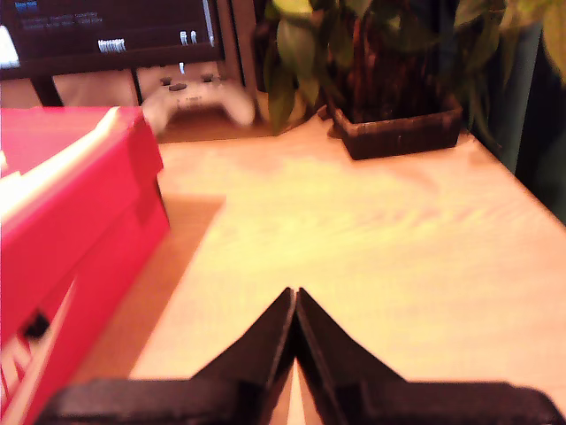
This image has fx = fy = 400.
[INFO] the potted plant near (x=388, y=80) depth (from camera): 46.9cm.
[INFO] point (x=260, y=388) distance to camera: 7.2cm.
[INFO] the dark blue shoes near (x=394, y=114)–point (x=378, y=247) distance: Can't see any dark blue shoes.
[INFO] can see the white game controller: Yes.
